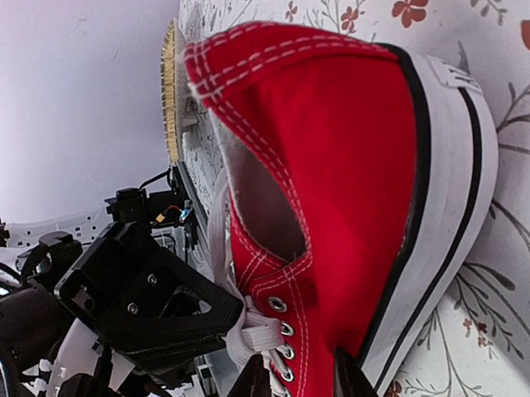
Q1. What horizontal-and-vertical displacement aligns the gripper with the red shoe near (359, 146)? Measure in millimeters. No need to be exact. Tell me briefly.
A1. It needs 13 mm to the right and 69 mm up.

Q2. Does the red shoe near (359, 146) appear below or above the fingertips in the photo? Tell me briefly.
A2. The red shoe near (359, 146) appears above the fingertips in the photo.

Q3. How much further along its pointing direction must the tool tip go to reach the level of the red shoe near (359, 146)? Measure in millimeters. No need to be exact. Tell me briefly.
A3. It's 6 mm.

